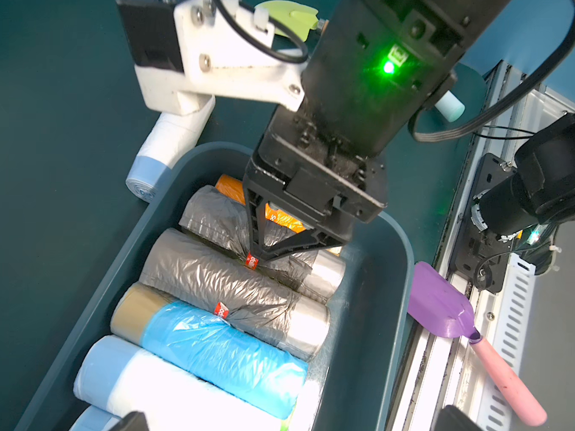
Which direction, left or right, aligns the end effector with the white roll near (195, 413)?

Left

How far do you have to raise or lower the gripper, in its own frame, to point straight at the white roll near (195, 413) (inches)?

3.9 inches down

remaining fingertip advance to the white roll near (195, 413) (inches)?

2.8 inches

